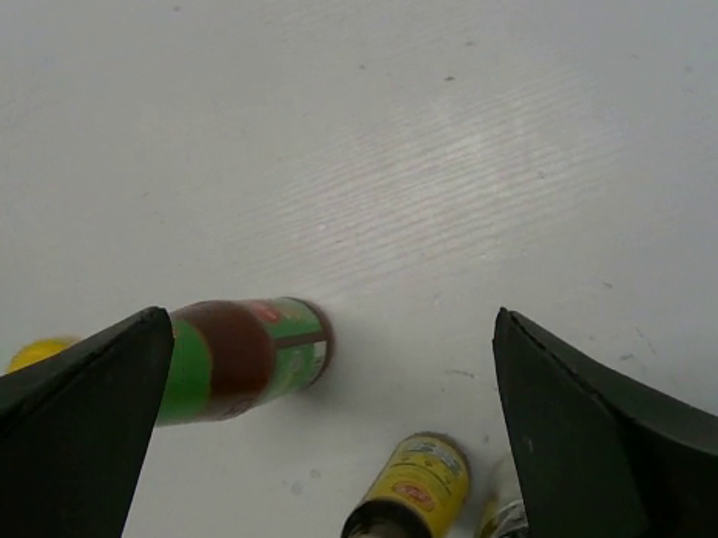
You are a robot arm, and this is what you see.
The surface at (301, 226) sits 356 mm from the camera.
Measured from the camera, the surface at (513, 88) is 324 mm away.
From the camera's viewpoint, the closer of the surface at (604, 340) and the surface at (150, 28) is the surface at (604, 340).
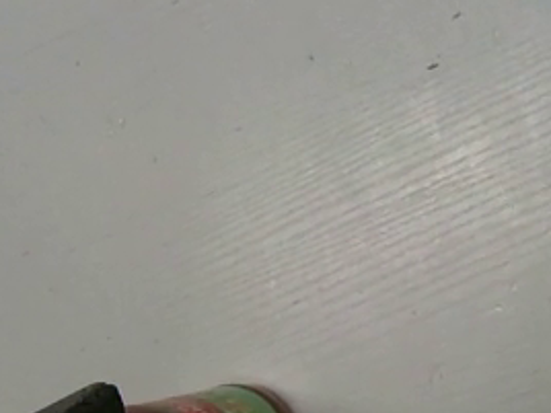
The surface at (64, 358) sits 373 mm from the camera.
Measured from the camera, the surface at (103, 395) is 141 mm away.
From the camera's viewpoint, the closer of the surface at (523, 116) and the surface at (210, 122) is the surface at (523, 116).
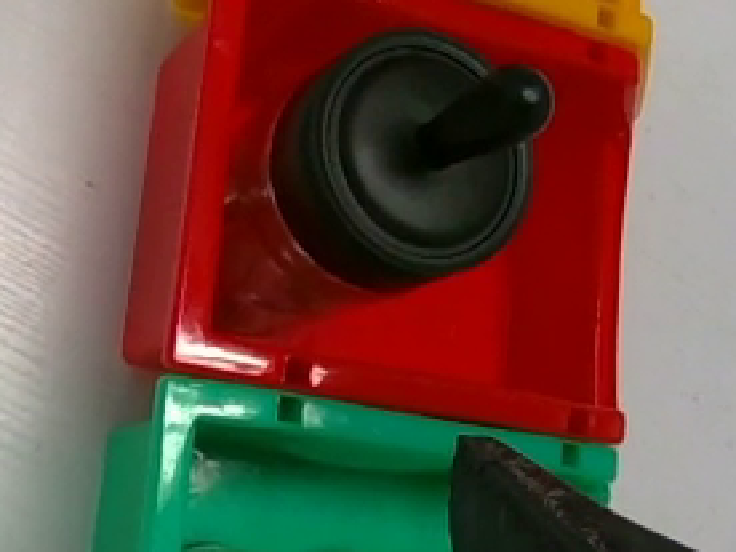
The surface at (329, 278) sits 266 mm from the camera.
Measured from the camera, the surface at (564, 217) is 387 mm away.
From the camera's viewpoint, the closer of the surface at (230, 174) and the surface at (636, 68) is the surface at (230, 174).
